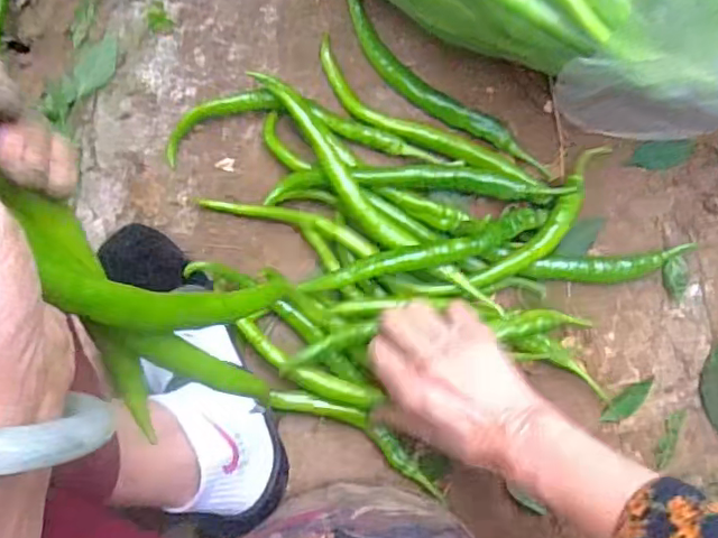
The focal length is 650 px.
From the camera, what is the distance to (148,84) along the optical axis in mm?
571

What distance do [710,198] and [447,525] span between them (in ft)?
1.300

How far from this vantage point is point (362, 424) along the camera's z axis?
52.9cm

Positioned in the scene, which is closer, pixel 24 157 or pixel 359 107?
pixel 24 157

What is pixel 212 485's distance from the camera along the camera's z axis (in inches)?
17.17

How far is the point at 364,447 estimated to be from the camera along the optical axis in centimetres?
56.0

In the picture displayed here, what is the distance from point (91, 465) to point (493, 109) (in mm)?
443

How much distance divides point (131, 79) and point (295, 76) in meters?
0.142

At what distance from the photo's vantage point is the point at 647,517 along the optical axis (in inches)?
13.27

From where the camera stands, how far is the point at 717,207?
0.603 m

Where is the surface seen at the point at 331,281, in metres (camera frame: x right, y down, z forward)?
(-0.022, 0.010, 0.518)

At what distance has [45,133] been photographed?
0.228 m

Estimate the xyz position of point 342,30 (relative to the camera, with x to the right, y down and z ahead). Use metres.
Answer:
(-0.014, -0.215, 0.585)

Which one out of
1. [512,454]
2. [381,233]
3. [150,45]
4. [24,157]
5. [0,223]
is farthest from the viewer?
[150,45]

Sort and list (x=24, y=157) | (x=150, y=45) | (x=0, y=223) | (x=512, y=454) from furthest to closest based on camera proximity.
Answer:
(x=150, y=45) > (x=512, y=454) > (x=24, y=157) > (x=0, y=223)

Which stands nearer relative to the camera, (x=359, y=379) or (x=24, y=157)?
(x=24, y=157)

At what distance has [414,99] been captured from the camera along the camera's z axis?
56.1 cm

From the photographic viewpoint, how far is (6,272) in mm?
182

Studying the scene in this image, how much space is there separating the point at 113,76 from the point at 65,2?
0.153 meters

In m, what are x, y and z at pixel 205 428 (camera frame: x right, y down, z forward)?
(-0.102, 0.106, 0.438)

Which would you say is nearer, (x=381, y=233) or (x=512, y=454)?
(x=512, y=454)

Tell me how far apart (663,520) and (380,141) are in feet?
1.171

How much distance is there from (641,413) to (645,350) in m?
0.057
